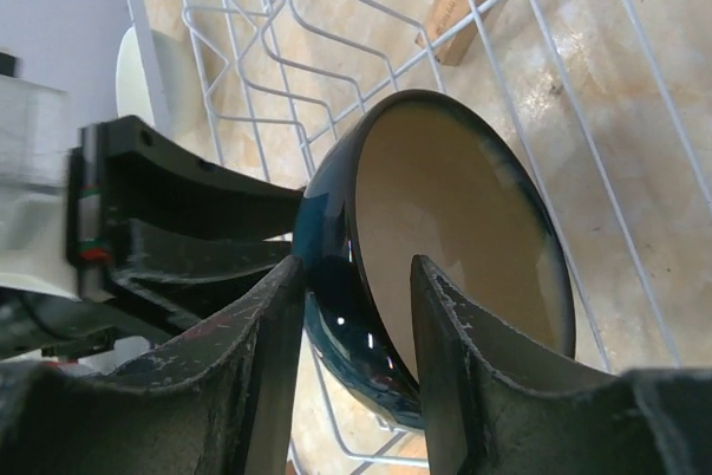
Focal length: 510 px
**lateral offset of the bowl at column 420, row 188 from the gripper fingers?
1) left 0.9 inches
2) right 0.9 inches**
2)

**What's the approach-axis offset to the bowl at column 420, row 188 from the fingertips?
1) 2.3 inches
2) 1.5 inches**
2)

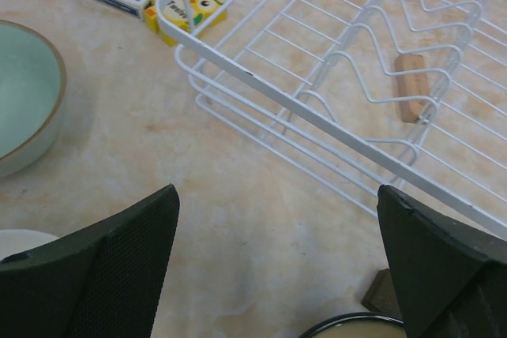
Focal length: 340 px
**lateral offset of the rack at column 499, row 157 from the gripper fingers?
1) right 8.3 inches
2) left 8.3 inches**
1)

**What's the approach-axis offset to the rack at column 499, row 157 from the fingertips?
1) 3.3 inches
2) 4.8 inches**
2)

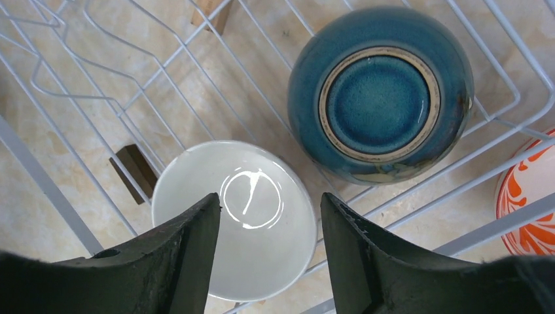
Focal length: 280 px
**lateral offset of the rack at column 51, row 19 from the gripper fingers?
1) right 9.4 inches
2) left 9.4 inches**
2)

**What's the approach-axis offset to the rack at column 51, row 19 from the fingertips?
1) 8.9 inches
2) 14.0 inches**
1)

